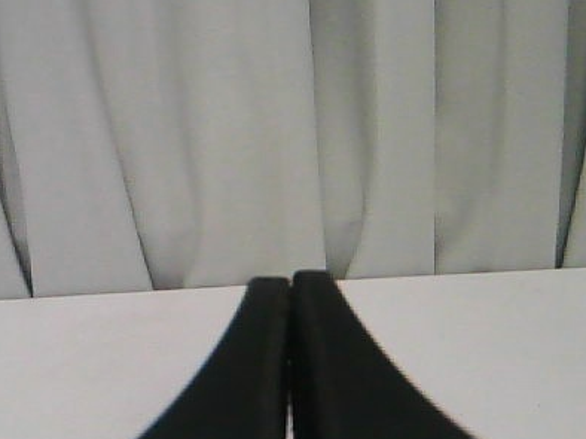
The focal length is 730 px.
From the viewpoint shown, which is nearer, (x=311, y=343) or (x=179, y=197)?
(x=311, y=343)

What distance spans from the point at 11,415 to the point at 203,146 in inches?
10.05

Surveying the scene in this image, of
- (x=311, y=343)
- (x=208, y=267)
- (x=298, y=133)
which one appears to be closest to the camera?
(x=311, y=343)

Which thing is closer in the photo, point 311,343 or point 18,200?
point 311,343

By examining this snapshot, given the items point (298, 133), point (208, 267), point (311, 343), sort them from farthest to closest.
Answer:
point (208, 267)
point (298, 133)
point (311, 343)

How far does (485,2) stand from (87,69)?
0.34 meters

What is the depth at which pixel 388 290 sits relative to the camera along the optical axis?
2.223 ft

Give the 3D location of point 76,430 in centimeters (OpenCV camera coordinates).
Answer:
(-14.5, 14.1, 50.7)

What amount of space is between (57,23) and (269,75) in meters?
0.18

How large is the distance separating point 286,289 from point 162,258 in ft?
1.91

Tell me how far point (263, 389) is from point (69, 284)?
0.62 metres

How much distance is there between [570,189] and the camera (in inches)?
26.87

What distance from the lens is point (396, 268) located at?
0.70 metres

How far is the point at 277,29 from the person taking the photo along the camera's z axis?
0.60m

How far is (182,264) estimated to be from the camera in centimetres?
69.1

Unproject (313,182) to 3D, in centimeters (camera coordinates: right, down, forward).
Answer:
(1.8, -3.3, 65.1)

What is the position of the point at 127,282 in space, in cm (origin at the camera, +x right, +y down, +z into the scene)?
(-15.2, 5.7, 68.0)

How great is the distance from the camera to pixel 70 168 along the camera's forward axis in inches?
24.95

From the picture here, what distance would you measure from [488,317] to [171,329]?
270 millimetres

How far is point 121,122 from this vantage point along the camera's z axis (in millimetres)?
638

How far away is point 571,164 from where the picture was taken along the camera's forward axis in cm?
67.0

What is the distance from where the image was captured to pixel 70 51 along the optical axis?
59.7cm
